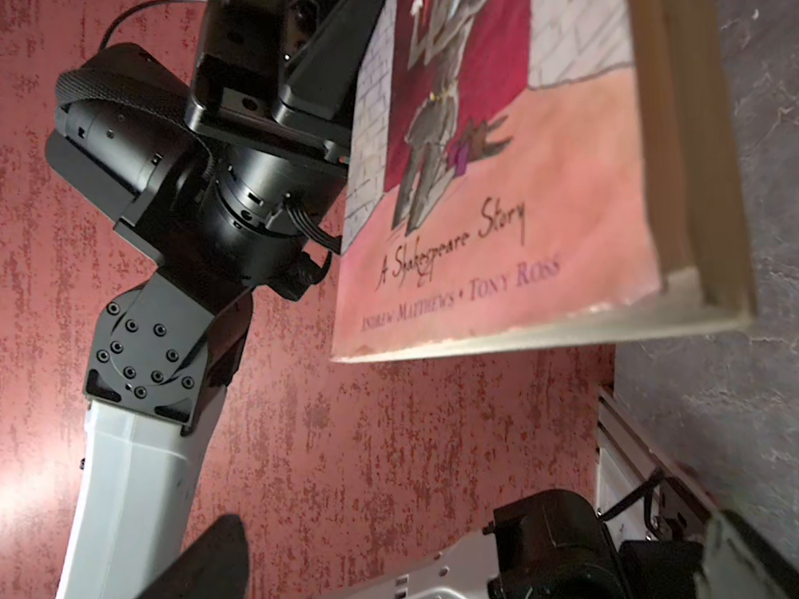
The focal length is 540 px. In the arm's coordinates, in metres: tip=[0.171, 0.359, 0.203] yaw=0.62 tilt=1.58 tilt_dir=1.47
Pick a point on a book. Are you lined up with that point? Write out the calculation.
Book: at (543, 204)
Spot straight below the gripper: right of the image
Offset right in the image ≈ 0.054 m, after correcting for the viewing angle (in raw pixels, the point is left of the landing spot)
Offset up in the image ≈ -0.019 m
Image right, in the arm's axes = (cos(yaw), sin(yaw)) = (cos(0.62), sin(0.62)) = (0.814, 0.581)
Image up, in the arm's axes = (-sin(yaw), cos(yaw)) = (-0.581, 0.814)
Move = offset right * image right + offset up * image up = 0.054 * (0.814, 0.581) + (-0.019) * (-0.581, 0.814) = (0.055, 0.016) m
New position = tip + move = (0.171, 0.359) + (0.055, 0.016) = (0.226, 0.375) m
Distance to move = sqrt(0.055^2 + 0.016^2) = 0.057 m
Lined up (within 0.02 m)? 0.057 >= 0.02, so no
